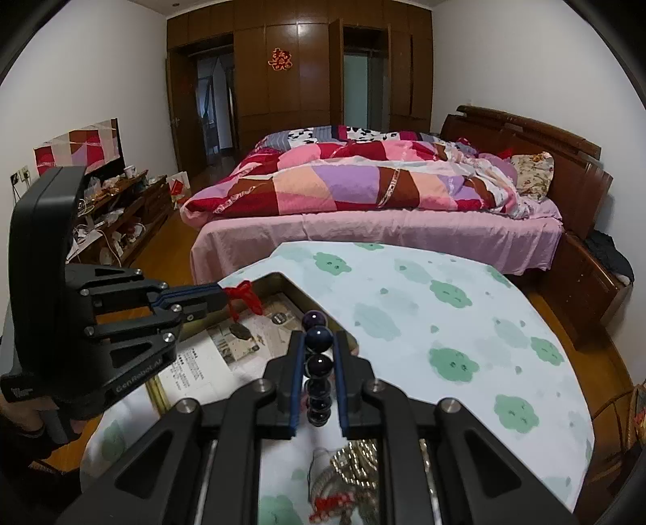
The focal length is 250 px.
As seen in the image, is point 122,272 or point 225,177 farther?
point 225,177

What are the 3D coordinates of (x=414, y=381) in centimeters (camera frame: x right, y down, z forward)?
(10.7, 11.4, 23.6)

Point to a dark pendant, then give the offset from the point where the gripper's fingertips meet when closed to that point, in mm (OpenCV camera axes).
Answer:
(241,330), offset (-91, 31, 161)

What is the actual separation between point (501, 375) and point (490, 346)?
0.147ft

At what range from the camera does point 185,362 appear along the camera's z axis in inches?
9.59

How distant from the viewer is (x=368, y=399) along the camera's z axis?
0.075m

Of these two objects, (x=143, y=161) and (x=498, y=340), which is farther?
(x=143, y=161)

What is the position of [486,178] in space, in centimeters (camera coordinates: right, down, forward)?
(93.3, -53.0, 103.3)

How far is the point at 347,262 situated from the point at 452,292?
0.173 meters

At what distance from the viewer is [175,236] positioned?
1.739 m

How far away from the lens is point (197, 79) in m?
2.664

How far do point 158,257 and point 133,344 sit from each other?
1740 mm

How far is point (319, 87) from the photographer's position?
2.469 metres

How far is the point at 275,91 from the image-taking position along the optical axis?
244.0cm

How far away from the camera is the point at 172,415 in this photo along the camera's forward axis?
0.190 feet

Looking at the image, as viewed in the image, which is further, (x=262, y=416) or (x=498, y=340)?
(x=498, y=340)

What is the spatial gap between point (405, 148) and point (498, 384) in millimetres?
1250

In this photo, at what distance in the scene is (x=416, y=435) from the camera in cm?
5.5
